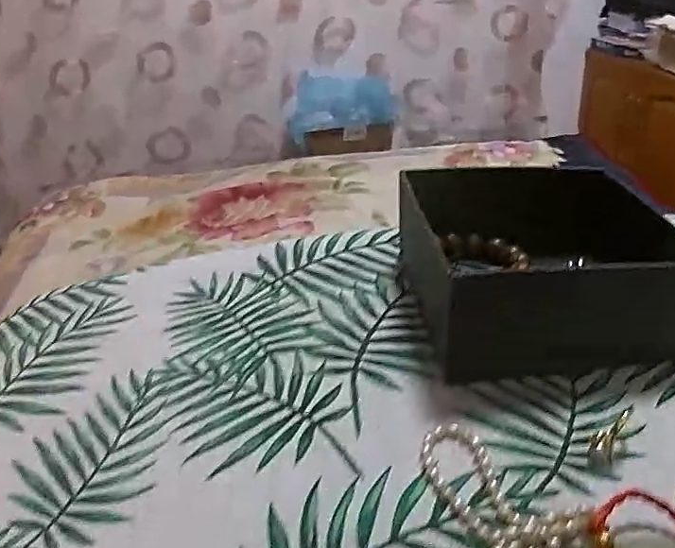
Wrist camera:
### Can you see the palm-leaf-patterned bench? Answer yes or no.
yes

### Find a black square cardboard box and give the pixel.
[556, 278]

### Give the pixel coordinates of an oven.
I don't see the oven anywhere in the frame.

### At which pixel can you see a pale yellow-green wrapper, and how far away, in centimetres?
I don't see a pale yellow-green wrapper.

